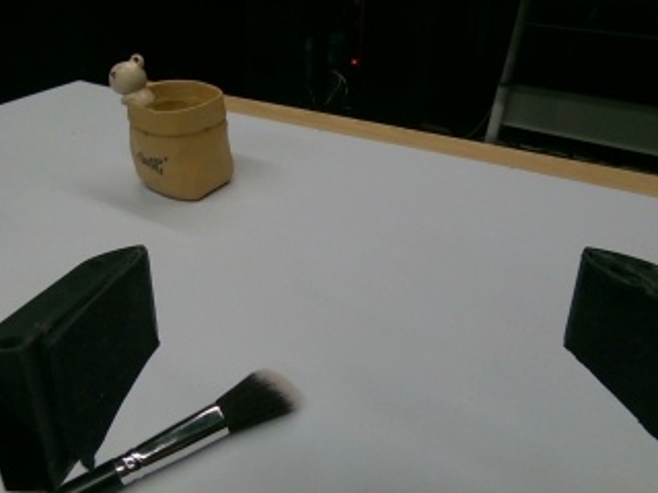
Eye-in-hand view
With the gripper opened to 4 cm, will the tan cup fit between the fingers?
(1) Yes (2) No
(2) No
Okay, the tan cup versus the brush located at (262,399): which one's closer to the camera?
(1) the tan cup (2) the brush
(2) the brush
